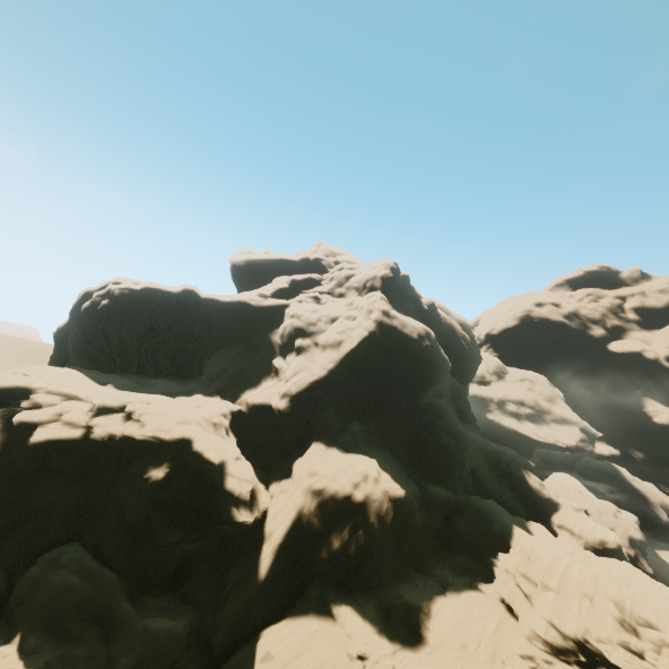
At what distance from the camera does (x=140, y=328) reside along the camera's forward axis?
149ft

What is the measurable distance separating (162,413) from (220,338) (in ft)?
63.3

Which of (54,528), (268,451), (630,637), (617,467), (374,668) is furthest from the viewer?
(617,467)

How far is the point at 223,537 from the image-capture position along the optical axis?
29324mm

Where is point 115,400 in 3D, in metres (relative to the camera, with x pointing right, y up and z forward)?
(-17.71, -5.36, 29.61)

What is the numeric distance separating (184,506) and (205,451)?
405 cm

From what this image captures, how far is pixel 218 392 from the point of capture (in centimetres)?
3822

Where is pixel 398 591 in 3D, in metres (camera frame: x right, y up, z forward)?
(4.42, -17.75, 25.37)

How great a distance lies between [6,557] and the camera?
23416mm

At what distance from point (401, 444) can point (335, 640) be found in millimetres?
20229

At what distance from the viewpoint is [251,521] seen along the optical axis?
25352 millimetres

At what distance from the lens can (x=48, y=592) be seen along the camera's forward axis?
2138 cm

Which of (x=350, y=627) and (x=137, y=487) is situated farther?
(x=137, y=487)

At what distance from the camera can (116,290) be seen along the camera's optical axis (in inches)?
1801

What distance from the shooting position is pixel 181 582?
2818cm

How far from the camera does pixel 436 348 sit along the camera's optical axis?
4528 cm

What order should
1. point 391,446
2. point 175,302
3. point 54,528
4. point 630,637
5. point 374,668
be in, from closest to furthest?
point 374,668 < point 630,637 < point 54,528 < point 391,446 < point 175,302

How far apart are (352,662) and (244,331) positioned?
1368 inches

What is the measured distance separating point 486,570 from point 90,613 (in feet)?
87.6

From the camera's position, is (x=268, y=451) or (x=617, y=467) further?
(x=617, y=467)

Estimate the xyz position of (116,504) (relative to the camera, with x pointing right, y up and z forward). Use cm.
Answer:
(-1572, -1230, 2660)

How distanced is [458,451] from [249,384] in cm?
2401
